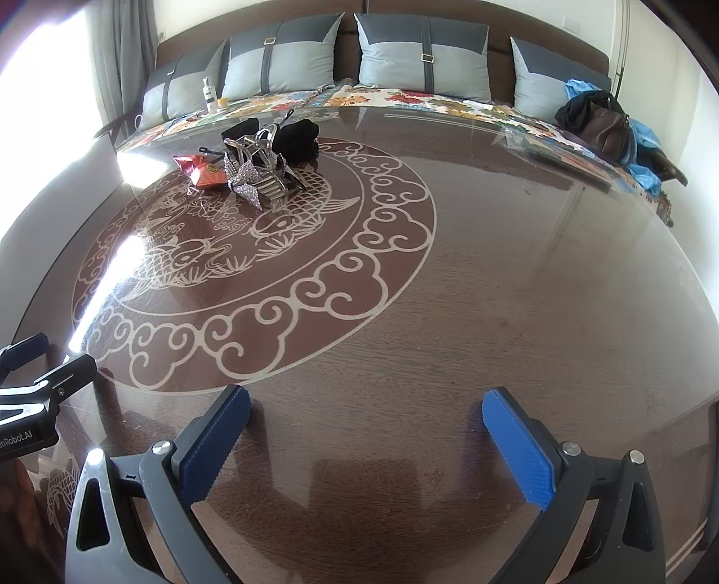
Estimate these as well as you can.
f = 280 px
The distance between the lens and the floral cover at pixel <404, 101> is 0.695 m.
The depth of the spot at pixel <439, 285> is 0.152 m.
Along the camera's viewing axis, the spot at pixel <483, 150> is 0.286 m out.
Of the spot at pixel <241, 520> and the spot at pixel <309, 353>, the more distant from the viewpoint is the spot at pixel <309, 353>.
